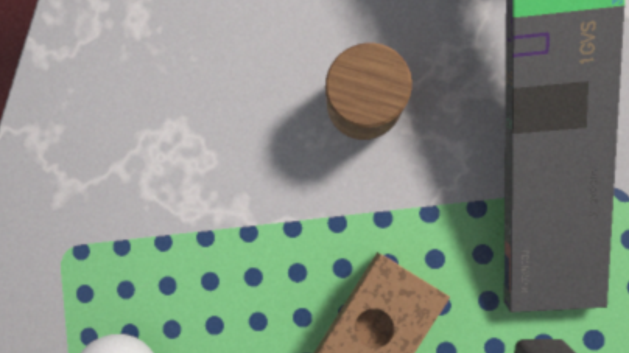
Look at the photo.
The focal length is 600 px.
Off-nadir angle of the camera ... 6°
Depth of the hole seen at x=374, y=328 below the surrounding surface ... 1cm
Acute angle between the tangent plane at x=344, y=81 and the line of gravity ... 90°
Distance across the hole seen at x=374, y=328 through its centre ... 2cm
